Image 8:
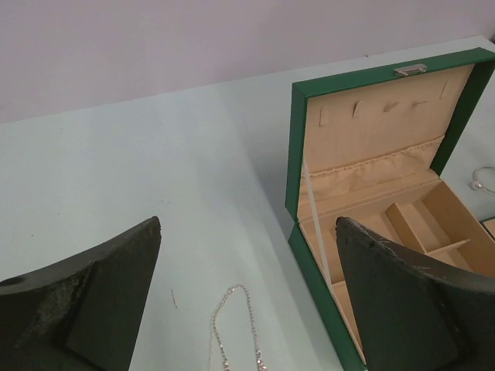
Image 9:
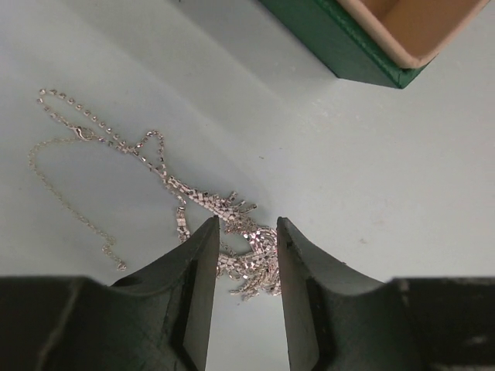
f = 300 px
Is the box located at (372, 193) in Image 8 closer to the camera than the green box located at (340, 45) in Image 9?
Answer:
no
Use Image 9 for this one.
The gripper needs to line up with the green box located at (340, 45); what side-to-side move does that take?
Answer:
30 millimetres right
